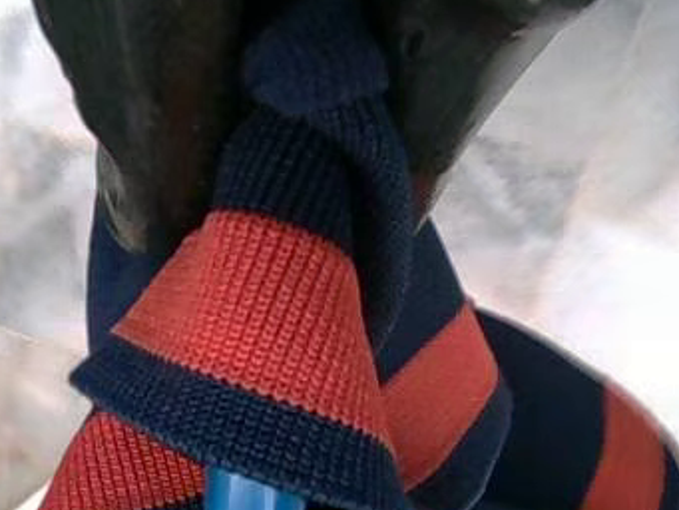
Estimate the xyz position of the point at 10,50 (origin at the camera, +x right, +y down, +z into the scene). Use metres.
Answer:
(-0.350, -0.218, 0.827)

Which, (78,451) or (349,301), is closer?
(349,301)

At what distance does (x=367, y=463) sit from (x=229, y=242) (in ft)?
0.068

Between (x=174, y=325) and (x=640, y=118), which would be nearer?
(x=174, y=325)

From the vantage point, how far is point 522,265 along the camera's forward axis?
0.842 meters

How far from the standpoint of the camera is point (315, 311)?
0.204 ft

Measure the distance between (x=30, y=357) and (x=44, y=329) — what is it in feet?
0.156

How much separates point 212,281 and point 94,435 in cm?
3.7

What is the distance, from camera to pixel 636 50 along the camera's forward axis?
0.726 m

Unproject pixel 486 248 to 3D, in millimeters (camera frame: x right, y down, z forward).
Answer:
(148, -6, 838)

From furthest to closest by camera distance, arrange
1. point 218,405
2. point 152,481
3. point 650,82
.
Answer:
point 650,82, point 152,481, point 218,405

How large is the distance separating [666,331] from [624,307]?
0.155 feet

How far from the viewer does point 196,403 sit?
0.061 metres

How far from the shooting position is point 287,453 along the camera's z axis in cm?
6.0

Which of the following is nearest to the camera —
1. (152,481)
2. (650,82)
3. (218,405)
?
(218,405)

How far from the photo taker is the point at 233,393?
60 millimetres

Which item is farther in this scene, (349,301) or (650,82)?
(650,82)

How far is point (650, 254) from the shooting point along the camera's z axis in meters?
0.800

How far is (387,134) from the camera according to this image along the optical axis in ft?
0.216

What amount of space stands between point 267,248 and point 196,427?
15mm

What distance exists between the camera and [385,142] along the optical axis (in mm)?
66

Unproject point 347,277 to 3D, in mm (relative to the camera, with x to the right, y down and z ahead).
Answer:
(1, 2, 65)
